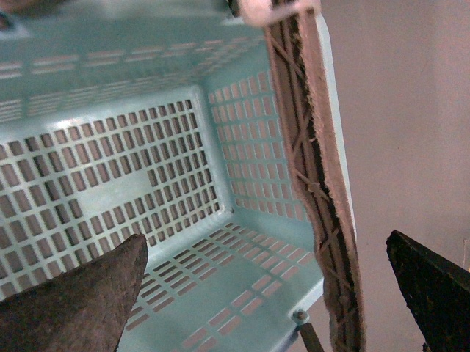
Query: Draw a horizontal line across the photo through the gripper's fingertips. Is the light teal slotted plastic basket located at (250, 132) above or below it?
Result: Above
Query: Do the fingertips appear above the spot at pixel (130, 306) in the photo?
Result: Yes
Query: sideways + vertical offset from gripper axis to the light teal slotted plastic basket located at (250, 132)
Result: 10 millimeters right, 66 millimeters down
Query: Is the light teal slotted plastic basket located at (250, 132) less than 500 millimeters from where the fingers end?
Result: Yes
